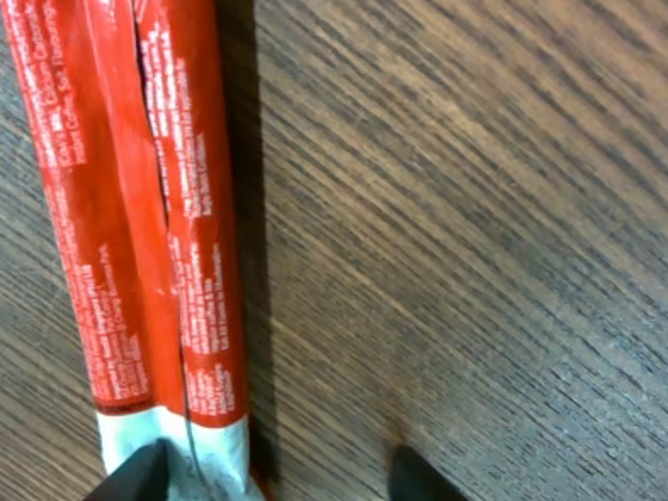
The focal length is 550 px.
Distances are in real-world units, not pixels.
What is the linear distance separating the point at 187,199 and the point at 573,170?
54mm

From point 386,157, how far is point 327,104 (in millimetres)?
11

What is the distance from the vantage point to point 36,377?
0.095 m

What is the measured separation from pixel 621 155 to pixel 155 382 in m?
0.077

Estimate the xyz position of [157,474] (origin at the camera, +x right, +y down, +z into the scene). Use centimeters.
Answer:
(-2.8, 3.5, 8.3)

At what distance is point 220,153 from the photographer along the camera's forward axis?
7.3 cm

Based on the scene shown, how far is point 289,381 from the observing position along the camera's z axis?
0.092 metres

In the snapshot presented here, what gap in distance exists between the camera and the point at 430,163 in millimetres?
81

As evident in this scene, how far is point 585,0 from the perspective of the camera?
0.244 ft

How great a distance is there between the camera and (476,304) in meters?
0.087

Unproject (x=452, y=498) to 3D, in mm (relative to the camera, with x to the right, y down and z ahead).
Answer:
(15, 33, 73)

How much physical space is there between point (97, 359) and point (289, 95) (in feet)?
0.164

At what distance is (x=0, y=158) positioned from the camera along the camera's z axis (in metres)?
0.083

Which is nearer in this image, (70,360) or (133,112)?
(133,112)

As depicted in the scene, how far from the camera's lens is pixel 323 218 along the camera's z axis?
3.30 inches

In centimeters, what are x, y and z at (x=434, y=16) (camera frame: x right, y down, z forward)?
(1.3, -3.1, 7.5)

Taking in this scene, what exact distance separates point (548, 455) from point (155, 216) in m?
0.075

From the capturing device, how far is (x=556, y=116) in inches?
3.09

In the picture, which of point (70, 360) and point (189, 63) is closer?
point (189, 63)

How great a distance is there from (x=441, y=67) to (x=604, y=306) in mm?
43
